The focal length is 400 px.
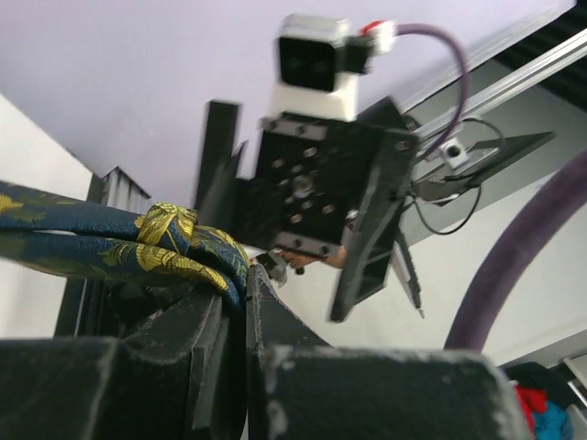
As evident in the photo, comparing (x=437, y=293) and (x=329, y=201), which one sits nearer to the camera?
(x=329, y=201)

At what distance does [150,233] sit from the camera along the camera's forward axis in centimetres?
10.6

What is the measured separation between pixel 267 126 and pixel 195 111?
454mm

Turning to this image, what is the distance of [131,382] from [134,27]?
2.177 ft

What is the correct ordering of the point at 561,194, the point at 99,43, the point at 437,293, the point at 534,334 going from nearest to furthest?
the point at 561,194, the point at 99,43, the point at 534,334, the point at 437,293

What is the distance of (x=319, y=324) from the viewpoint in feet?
9.41

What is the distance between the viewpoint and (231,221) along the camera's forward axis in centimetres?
28.5

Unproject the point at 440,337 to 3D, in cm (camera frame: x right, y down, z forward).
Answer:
(92.6, 74.9, 260.4)

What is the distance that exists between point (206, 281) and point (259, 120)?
0.66 metres

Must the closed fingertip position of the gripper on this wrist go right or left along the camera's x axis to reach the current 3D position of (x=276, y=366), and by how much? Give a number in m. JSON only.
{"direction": "right", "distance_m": 0.019}

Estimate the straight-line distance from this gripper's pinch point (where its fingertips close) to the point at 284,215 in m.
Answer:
0.14

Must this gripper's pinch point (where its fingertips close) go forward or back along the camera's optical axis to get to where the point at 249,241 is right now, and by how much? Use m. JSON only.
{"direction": "forward", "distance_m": 0.142}

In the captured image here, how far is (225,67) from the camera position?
2.146 ft

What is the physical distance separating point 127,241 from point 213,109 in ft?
0.60

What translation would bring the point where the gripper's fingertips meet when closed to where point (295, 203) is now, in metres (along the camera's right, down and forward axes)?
(0.021, -0.030, 0.140)

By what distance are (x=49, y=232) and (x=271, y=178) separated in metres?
0.20

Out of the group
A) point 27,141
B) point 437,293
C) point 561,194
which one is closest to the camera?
point 561,194

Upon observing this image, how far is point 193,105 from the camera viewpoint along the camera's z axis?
0.68 metres

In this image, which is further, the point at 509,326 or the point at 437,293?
the point at 437,293

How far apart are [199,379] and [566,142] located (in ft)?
11.69

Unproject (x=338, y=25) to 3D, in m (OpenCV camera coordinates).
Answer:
(0.027, -0.121, 0.251)

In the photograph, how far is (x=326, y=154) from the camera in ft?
0.90

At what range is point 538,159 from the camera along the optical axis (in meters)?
3.02

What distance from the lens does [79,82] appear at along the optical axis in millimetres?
606

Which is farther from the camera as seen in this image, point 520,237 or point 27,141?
point 27,141

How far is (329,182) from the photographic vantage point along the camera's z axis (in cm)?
27.9

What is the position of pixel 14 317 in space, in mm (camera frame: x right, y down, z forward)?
(-287, 101, 377)
